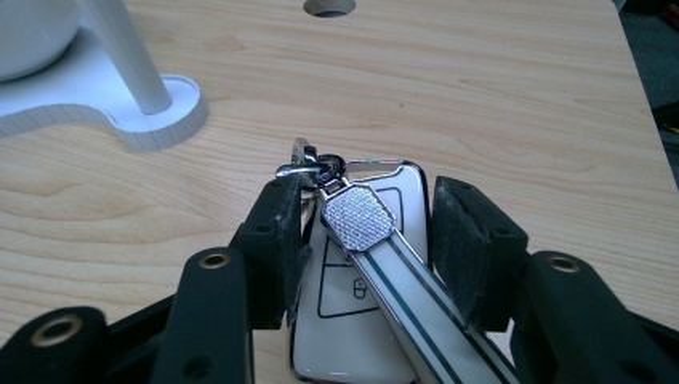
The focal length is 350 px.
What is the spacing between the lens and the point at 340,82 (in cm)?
25.4

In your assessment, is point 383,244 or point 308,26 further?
point 308,26

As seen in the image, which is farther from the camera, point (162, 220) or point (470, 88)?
point (470, 88)

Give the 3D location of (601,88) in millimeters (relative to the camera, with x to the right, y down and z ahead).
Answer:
(184, -72, 243)

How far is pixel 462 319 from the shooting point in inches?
3.13

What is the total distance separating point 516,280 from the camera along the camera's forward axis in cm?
7.4

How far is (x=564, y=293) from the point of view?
0.198ft

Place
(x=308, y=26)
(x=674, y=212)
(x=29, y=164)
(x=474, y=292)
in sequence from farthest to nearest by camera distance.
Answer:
(x=308, y=26)
(x=29, y=164)
(x=674, y=212)
(x=474, y=292)

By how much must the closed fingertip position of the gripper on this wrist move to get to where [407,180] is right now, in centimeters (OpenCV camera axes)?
(1.4, -1.0, 0.3)

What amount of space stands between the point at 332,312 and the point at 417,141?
0.14m

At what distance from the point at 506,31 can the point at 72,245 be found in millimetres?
342

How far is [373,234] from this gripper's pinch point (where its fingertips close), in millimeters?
20

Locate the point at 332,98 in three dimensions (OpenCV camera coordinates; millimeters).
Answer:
(-5, -65, 244)

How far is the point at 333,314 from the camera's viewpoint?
103 millimetres

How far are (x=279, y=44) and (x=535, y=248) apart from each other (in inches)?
9.50

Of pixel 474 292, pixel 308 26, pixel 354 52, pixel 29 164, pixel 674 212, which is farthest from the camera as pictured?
pixel 308 26

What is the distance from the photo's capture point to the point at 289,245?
85mm

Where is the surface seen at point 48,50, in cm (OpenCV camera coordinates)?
(-19.9, -9.7, 23.7)

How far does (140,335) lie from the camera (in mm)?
66

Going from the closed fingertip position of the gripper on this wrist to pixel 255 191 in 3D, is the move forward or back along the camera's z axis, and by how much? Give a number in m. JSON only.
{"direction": "forward", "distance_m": 0.084}

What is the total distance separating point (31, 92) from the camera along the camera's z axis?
23.6cm

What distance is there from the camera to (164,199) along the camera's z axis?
7.65 inches

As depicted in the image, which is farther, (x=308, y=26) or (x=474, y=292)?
(x=308, y=26)

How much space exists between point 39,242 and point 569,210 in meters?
0.28

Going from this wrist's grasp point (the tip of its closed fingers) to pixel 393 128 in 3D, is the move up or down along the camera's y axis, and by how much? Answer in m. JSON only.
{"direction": "up", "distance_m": 0.047}

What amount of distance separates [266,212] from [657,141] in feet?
0.82

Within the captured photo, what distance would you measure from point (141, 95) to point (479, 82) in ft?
0.74
